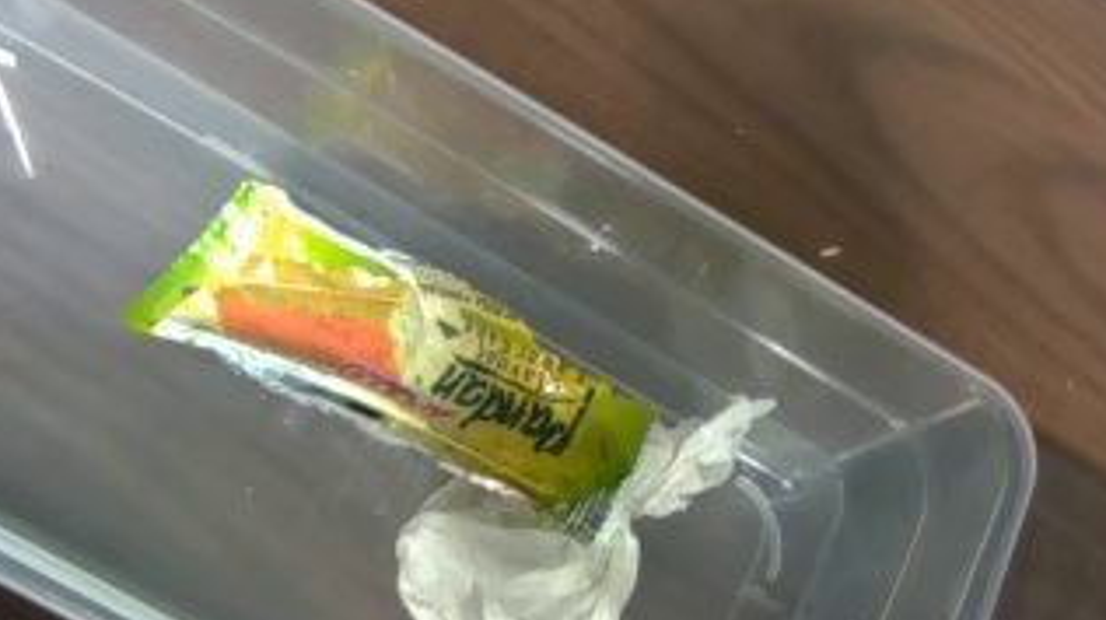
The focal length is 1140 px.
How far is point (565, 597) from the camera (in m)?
0.29
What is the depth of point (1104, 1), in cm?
44.1
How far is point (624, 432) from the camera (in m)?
0.30
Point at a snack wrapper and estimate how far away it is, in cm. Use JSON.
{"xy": [362, 331], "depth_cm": 30.0}
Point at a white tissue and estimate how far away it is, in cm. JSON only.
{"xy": [519, 593], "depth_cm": 28.5}
